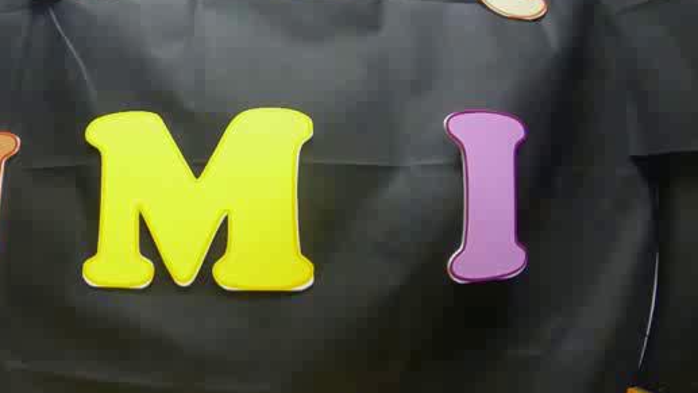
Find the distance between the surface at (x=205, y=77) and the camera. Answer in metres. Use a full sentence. Relative to the camera, the surface at (x=205, y=77) sits at a depth of 0.554 meters.
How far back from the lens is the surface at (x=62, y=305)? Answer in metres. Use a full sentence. From where the picture was taken, the surface at (x=62, y=305) is about 0.476 meters away.
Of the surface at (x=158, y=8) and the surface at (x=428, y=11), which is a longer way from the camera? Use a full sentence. For the surface at (x=158, y=8) versus the surface at (x=428, y=11), the deeper object is the surface at (x=428, y=11).
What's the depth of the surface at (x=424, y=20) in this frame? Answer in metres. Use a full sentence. The camera sees the surface at (x=424, y=20) at a depth of 0.645 meters.
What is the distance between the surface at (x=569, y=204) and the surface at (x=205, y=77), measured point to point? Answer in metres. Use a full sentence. The direct distance between the surface at (x=569, y=204) and the surface at (x=205, y=77) works out to 0.628 meters.
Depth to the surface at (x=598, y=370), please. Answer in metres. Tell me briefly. The surface at (x=598, y=370) is at a depth of 0.661 meters.
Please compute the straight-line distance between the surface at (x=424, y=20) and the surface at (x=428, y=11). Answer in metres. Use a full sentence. The distance separating the surface at (x=424, y=20) and the surface at (x=428, y=11) is roughly 0.026 meters.
